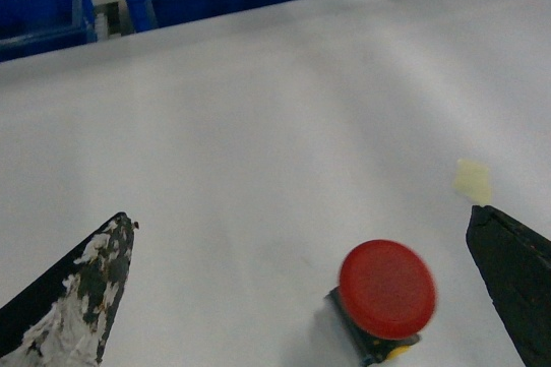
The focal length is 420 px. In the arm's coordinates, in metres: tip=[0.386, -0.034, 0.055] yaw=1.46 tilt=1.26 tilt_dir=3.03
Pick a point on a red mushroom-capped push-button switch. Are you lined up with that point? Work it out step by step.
Red mushroom-capped push-button switch: at (387, 289)
Spot straight below the gripper: (293, 365)
Gap right in the picture ≈ 0.036 m
Gap up in the picture ≈ 0.010 m
Picture right, in the arm's axes = (cos(yaw), sin(yaw)) = (cos(1.46), sin(1.46)) = (0.111, 0.994)
Picture up, in the arm's axes = (-sin(yaw), cos(yaw)) = (-0.994, 0.111)
Move = gap right × picture right + gap up × picture up = 0.036 × (0.111, 0.994) + 0.010 × (-0.994, 0.111) = (-0.006, 0.037) m
Target = tip + move = (0.386, -0.034) + (-0.006, 0.037) = (0.380, 0.003) m
Distance to move = √((-0.006)² + 0.037²) = 0.037 m
Lined up (within 0.02 m)? 0.037 ≥ 0.02, so no
